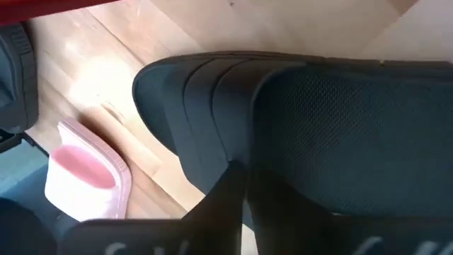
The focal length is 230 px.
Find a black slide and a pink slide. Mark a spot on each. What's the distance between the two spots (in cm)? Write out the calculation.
Black slide: at (18, 64), depth ≈ 24.2 cm
Pink slide: at (88, 181), depth ≈ 26.7 cm
Gap in the image plane ≈ 14.4 cm
Depth gap = 26.7 - 24.2 = 2.5 cm
Straight-line distance = sqrt(gap in the image plane^2 + depth gap^2) = sqrt(14.4^2 + 2.5^2) = 14.6 cm
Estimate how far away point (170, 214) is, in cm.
30.4
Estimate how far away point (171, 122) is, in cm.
16.5
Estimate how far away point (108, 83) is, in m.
0.218
